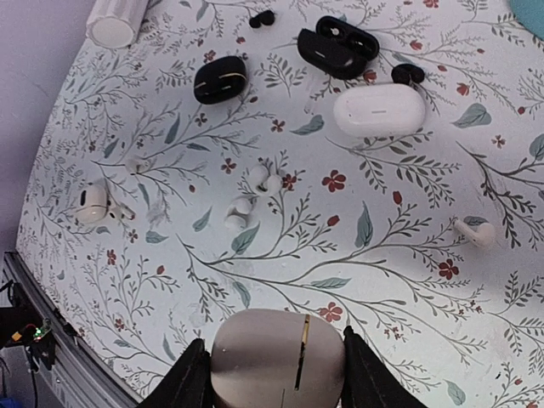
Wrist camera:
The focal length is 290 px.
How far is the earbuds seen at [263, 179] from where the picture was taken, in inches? It's about 8.8 inches away.
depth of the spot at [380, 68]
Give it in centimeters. Roughly 21.0 centimeters.
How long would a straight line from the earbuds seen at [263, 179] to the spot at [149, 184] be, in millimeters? The distance is about 136 millimeters.
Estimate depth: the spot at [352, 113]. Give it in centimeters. Approximately 19.0 centimeters.
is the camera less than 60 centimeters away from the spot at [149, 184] yes
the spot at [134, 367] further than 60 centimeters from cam no
